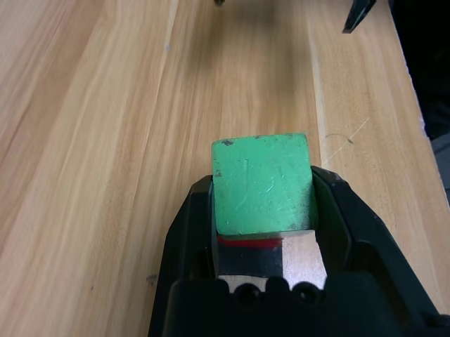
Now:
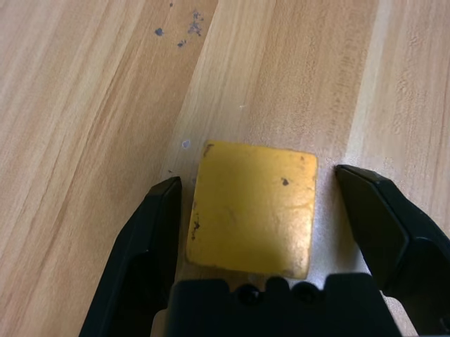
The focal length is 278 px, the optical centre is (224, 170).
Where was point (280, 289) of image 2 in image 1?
on the gripper
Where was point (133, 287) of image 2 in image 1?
on the gripper
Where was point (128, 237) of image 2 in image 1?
on the gripper
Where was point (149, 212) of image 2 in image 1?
on the gripper
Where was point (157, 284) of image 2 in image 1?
on the gripper
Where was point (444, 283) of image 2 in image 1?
on the gripper
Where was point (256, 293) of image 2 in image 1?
on the gripper
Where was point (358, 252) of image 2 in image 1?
on the gripper
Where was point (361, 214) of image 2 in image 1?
on the gripper
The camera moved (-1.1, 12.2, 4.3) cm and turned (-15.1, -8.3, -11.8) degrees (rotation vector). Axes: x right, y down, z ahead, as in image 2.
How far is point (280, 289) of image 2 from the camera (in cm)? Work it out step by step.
Same point in image 1: it moves with the camera, so can't triangulate
Estimated depth ≈ 6.1 cm
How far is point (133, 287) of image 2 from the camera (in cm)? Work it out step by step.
Same point in image 1: it moves with the camera, so can't triangulate
Estimated depth ≈ 7.4 cm
